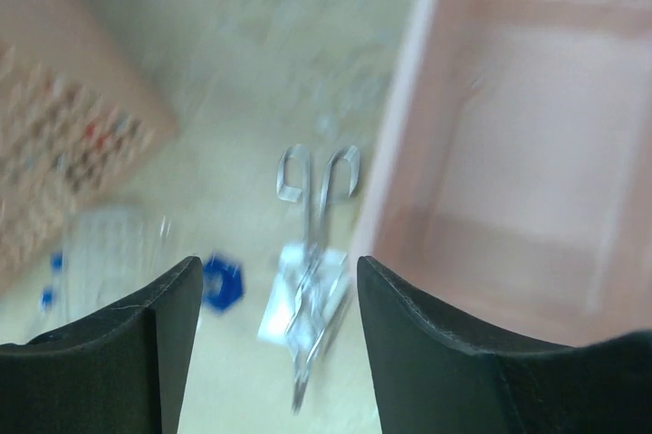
(1) fingertips to the pink plastic bin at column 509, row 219 under 50 centimeters? Answer yes or no.
Solution: yes
